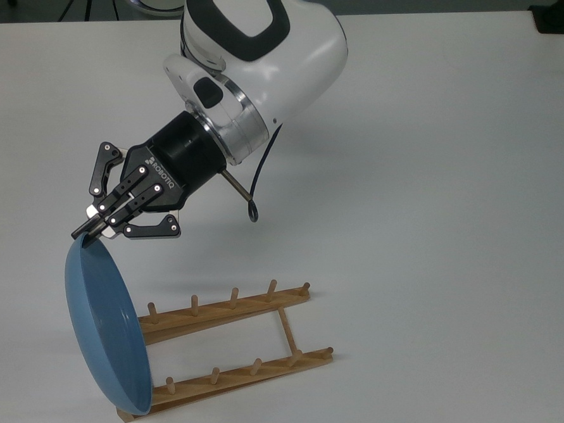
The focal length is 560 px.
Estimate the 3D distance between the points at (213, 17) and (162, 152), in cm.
14.4
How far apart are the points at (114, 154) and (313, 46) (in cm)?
23.6
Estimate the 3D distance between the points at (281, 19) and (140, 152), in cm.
19.6
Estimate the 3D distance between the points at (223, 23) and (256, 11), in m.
0.035
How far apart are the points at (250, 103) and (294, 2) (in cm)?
12.0
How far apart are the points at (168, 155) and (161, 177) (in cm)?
3.2
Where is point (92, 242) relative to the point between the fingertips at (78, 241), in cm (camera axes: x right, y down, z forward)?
1.5, 0.0, -0.7
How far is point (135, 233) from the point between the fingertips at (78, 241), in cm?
6.2
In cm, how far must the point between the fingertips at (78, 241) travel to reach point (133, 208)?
7.0
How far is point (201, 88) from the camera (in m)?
0.543
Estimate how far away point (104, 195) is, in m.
0.594
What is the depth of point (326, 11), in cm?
58.9
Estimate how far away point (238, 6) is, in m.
0.560
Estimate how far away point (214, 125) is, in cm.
57.9
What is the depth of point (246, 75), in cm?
57.7
